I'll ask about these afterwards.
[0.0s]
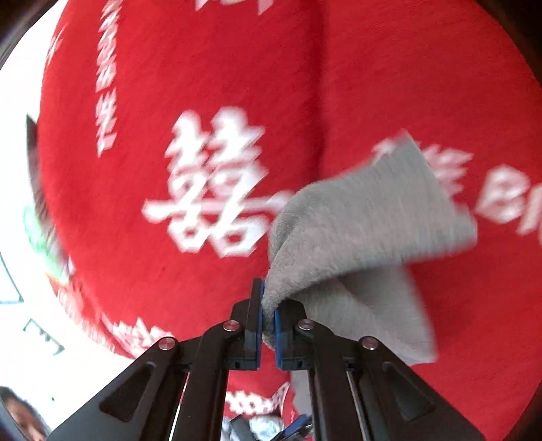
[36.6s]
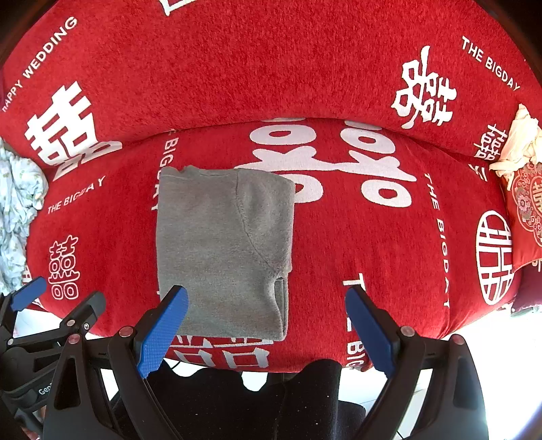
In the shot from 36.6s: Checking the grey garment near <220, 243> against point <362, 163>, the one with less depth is the grey garment near <220, 243>.
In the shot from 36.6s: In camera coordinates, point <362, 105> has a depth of 32.6 cm.
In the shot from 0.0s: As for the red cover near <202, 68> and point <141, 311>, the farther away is point <141, 311>.
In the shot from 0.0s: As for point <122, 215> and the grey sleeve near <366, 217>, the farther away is point <122, 215>.
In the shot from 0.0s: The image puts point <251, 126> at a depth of 23.3 cm.
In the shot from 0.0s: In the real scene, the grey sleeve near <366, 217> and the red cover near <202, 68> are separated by 25.5 cm, point to point.
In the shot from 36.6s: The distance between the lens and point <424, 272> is 32.5 cm.
